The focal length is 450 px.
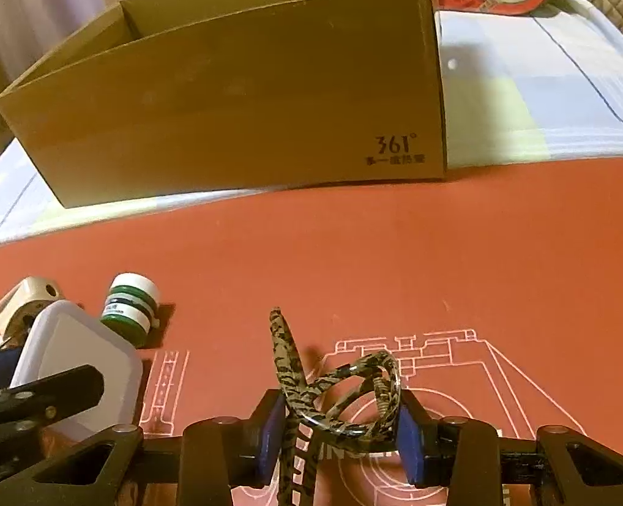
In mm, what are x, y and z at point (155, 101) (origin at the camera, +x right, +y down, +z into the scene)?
(-102, -100, 275)

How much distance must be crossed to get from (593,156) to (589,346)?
15.8 cm

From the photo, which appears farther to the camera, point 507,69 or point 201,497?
point 507,69

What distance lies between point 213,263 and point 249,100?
10.2cm

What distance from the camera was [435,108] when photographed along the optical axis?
0.810 ft

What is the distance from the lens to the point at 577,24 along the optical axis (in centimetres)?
42.5

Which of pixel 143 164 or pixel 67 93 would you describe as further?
pixel 143 164

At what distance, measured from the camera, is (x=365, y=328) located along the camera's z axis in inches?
8.73

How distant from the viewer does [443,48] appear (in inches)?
16.79

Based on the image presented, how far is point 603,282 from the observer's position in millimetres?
204

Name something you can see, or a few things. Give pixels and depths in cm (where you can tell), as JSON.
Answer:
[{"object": "red printed mat", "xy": [523, 247], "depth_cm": 23.3}, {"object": "leopard-print plastic hair clip", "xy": [339, 393]}]

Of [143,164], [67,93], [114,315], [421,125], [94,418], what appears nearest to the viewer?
[94,418]

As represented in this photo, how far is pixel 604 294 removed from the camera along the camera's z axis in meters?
0.198

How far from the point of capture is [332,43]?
0.228m

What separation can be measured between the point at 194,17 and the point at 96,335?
37.1cm

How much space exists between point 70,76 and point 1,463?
255mm

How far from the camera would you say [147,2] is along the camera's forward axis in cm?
42.2

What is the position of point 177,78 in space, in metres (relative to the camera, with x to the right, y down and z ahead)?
(-0.083, -0.108, 0.260)
